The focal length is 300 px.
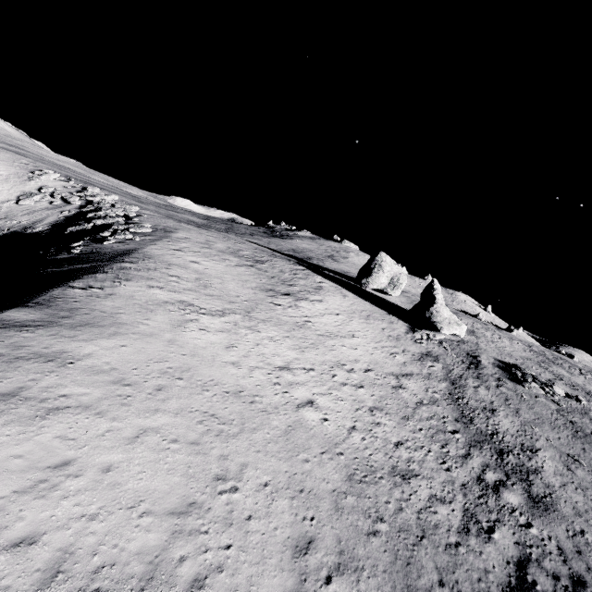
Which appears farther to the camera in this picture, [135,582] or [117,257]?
[117,257]

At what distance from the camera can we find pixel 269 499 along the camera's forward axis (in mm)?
11000

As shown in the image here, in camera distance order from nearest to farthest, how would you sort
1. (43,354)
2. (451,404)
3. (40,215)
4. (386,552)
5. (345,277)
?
(386,552)
(43,354)
(451,404)
(40,215)
(345,277)

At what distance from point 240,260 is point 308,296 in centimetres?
959

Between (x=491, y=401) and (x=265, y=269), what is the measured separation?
87.4 ft

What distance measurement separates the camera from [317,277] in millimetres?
43812

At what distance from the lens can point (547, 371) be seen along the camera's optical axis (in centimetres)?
3528

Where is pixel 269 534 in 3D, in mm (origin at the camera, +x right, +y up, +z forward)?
(-872, -7877, 9789)

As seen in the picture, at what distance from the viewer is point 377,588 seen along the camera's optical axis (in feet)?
31.6

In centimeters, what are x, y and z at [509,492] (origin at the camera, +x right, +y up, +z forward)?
(1195, -1102, 1659)

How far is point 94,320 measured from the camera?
15.3 metres

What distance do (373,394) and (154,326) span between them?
15295mm

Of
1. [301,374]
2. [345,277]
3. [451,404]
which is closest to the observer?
[301,374]

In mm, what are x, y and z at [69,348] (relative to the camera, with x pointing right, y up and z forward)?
(-9801, -2265, 12828)

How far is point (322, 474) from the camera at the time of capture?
13219mm

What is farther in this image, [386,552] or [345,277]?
[345,277]

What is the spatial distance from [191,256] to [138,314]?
1383cm

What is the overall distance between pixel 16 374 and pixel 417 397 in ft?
77.5

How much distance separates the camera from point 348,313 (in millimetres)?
33781

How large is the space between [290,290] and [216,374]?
1832 cm

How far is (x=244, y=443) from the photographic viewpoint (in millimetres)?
12797

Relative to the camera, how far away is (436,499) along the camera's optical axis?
1457cm

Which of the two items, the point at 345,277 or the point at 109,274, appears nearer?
the point at 109,274
